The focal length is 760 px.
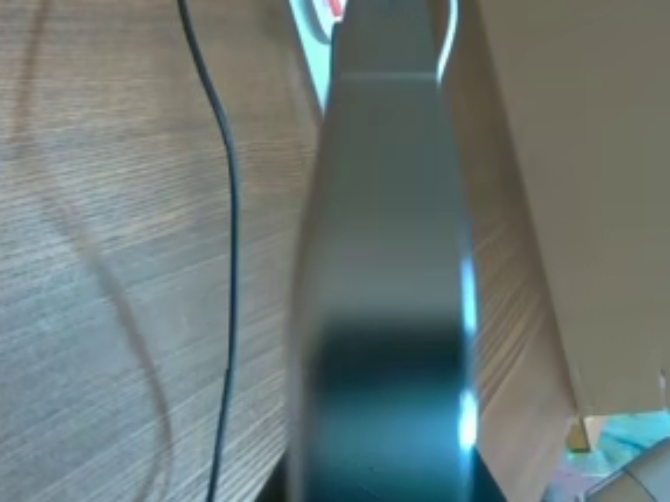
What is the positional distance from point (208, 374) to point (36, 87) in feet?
0.549

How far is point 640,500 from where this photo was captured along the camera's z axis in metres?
0.150

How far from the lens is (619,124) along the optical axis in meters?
0.840

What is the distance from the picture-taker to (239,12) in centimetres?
47.6

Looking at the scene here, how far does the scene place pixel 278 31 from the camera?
1.679ft

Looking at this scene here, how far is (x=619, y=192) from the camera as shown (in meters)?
0.860

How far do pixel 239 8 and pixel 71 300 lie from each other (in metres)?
0.228

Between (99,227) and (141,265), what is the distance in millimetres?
30

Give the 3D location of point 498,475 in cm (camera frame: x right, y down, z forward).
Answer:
(15.3, 20.7, 71.3)

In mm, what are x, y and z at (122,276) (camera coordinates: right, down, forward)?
(-100, 12, 368)

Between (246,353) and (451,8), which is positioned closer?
(246,353)

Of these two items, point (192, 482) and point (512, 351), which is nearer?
point (192, 482)

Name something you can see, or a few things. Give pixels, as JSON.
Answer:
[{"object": "phone", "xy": [384, 309]}]

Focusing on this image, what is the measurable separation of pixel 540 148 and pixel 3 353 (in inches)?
27.89

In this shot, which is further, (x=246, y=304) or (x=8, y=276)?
(x=246, y=304)

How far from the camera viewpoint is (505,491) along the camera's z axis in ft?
2.374

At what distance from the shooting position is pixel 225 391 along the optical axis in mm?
416

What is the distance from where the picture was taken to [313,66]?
1.764 ft
